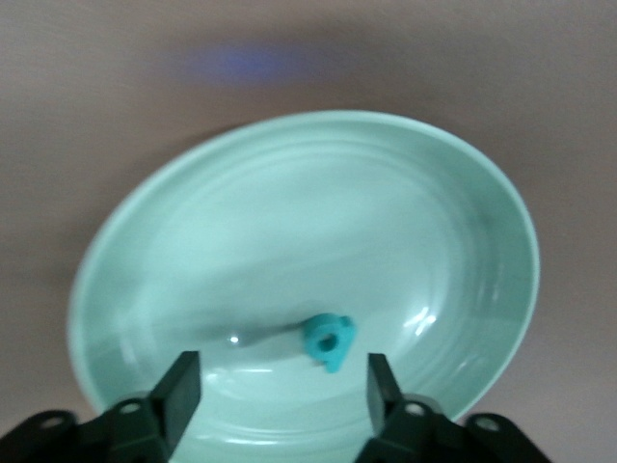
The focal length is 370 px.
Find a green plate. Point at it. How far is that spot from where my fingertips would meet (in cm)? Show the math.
Where the fingertips would meet: at (286, 368), depth: about 16.4 cm
Green plate: at (463, 193), depth: about 15.2 cm
Ahead = object depth - fingertip depth = 15.2 - 16.4 = -1.2 cm
Right of the fingertips: about 7.3 cm
Down from the fingertips: about -7.6 cm
Straight-line distance = sqrt(ahead^2 + right^2 + down^2) = sqrt((-1.2)^2 + 7.3^2 + (-7.6)^2) = 10.6 cm
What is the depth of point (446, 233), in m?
0.17
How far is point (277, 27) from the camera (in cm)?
12.7
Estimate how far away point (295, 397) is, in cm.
20.2
